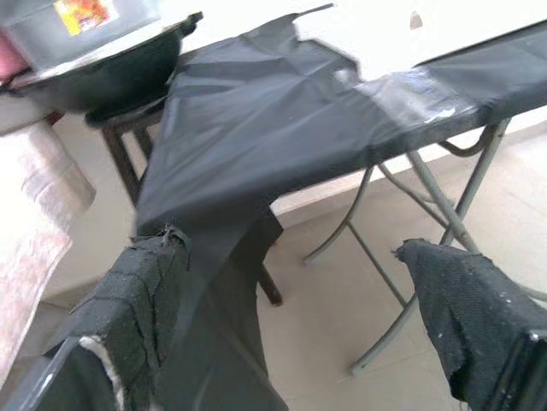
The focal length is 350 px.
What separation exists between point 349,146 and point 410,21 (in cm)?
18.0

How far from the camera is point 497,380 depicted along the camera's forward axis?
2.52 inches

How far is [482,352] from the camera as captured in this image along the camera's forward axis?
0.222 ft

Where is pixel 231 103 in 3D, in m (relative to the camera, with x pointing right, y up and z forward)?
(-0.054, 0.123, 0.406)

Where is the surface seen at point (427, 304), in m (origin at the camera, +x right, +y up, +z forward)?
(0.039, -0.025, 0.090)

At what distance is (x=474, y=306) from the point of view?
70mm

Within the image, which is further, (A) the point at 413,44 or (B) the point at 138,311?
(A) the point at 413,44

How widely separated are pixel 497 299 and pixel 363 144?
7.55 inches

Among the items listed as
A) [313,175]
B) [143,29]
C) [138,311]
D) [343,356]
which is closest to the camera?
[138,311]

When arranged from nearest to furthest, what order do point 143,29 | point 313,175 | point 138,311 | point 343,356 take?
point 138,311 < point 313,175 < point 143,29 < point 343,356

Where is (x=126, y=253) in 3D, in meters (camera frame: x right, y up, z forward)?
(-0.036, -0.011, 0.082)

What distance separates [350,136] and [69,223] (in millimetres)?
688

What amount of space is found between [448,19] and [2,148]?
2.429 ft

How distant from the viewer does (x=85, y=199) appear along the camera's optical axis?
0.82 m

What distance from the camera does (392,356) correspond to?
844 mm

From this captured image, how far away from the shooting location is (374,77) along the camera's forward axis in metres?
0.33

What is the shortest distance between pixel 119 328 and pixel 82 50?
73.2 cm

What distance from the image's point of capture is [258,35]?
718 millimetres

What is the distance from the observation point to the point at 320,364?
882 mm

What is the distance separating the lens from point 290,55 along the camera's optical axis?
49.5 cm

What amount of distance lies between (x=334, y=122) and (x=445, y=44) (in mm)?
145

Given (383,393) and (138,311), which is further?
(383,393)

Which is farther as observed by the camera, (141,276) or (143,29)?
(143,29)
